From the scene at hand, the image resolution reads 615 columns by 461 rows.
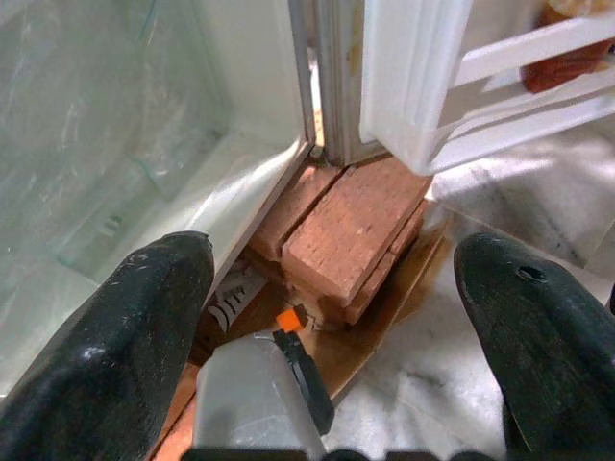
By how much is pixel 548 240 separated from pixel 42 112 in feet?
2.41

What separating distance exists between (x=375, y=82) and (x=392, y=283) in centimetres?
33.8

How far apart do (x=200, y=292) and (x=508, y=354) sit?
0.229ft

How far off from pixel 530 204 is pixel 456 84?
52.2cm

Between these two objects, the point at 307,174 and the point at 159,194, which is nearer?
the point at 159,194

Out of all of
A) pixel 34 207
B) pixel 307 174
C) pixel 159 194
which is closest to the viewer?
pixel 34 207

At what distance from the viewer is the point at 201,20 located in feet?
1.15

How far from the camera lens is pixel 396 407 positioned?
0.56 meters

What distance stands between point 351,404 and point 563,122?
1.473 feet

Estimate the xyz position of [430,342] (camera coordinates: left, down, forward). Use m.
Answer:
(-0.180, 0.179, 0.603)

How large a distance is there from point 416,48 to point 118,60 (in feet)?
0.74

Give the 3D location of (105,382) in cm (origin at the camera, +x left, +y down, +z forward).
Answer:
(3.1, 2.3, 5.8)

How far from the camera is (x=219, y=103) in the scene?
0.43m

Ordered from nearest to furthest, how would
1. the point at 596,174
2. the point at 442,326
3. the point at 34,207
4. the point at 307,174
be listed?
the point at 34,207 → the point at 307,174 → the point at 442,326 → the point at 596,174

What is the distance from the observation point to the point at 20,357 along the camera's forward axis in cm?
32.5

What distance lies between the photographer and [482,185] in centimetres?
73.8

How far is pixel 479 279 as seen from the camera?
0.294 feet

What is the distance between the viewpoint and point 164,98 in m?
0.36

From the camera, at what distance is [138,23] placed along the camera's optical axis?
0.30 metres

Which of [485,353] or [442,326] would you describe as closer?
[485,353]

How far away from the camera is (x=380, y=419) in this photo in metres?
0.56

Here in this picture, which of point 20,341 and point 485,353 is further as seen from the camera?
point 20,341

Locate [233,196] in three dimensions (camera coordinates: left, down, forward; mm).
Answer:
(88, -34, 423)
